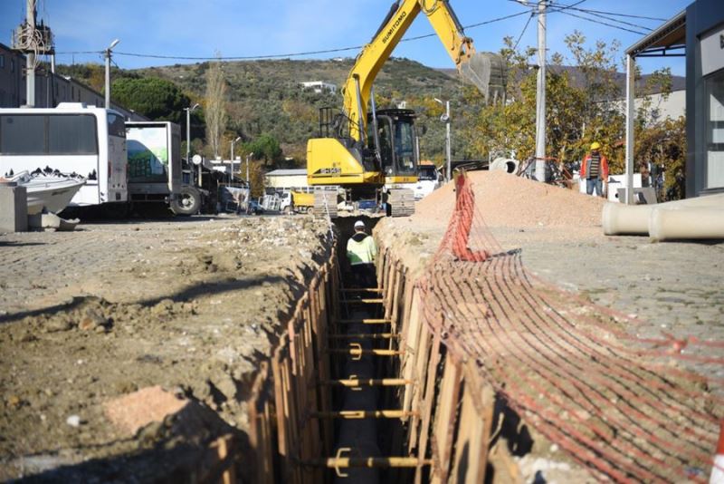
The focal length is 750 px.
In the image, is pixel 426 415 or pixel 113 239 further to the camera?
pixel 113 239

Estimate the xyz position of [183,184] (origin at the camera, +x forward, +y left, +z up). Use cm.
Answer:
(2689, 639, 205)

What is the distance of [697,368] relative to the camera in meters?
4.84

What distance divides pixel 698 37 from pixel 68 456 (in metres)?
16.9

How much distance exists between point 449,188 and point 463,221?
15.1 metres

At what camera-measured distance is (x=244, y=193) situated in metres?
41.7

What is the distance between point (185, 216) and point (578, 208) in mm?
14636

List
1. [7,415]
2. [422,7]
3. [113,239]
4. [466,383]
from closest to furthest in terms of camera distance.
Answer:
[7,415] < [466,383] < [113,239] < [422,7]

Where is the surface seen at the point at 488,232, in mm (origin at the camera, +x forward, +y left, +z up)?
(15859, -2661, 200)

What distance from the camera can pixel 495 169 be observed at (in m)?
26.1

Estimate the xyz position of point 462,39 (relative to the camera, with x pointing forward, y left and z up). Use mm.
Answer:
(17391, -2311, 4675)

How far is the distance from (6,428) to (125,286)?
4013 mm

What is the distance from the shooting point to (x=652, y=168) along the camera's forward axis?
97.1 feet

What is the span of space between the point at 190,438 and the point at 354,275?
11411mm

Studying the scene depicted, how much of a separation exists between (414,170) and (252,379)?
54.6 feet

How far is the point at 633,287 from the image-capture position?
7.82 metres

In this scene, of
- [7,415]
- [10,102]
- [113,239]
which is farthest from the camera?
[10,102]

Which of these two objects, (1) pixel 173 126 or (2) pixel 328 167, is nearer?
(2) pixel 328 167

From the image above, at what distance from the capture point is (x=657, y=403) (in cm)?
432

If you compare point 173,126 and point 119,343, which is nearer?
point 119,343

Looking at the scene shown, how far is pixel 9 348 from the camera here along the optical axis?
488 cm

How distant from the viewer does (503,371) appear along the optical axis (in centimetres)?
494

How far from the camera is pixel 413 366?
707cm
